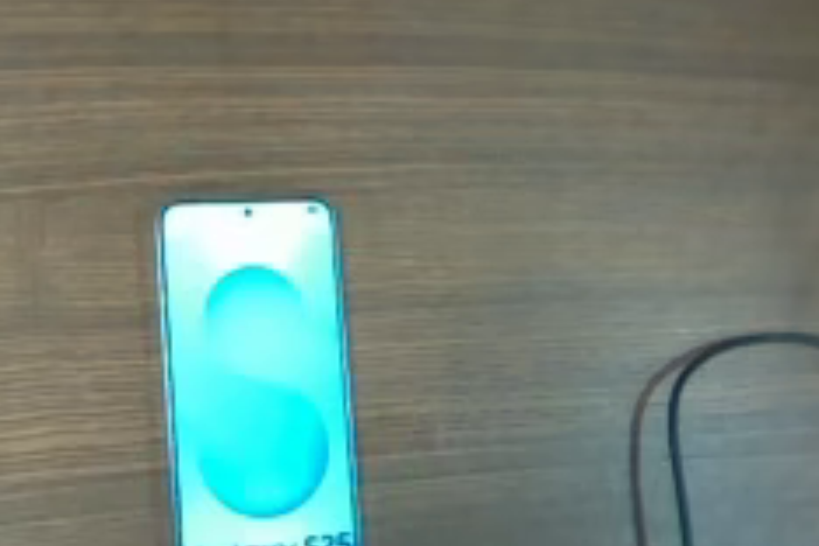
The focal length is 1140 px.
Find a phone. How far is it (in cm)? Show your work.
Pixel: (267, 488)
Endpoints: (165, 399), (347, 387)
Span in the image = sqrt((347 - 165)^2 + (399 - 387)^2) = 182 px
Actual span: about 7.0 cm
Distance = focal length * actual span / span in the image = 1140 * 7.0 / 182 = 43.8 cm
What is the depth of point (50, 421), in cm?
41.4
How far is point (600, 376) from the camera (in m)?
0.48
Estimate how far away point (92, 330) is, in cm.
42.3
